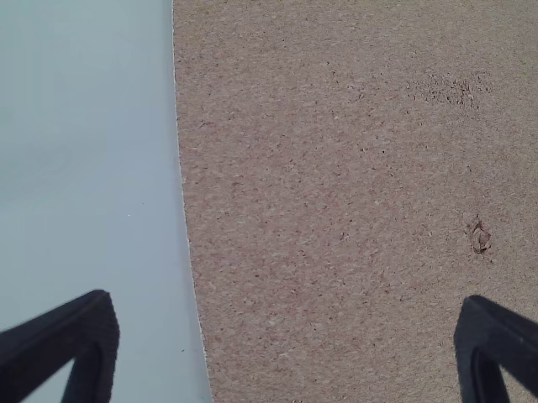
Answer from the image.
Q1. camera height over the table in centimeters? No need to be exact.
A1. 17

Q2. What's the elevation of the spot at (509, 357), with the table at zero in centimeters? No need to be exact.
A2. 11

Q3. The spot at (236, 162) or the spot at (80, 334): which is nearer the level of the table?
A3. spot at (236, 162)

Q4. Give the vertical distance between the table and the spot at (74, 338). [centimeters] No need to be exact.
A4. 9

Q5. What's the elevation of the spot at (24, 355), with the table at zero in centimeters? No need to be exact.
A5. 11

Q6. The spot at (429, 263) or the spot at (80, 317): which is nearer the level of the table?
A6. spot at (429, 263)

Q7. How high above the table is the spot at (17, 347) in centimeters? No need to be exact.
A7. 11

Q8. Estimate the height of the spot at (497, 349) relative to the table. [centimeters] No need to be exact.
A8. 10

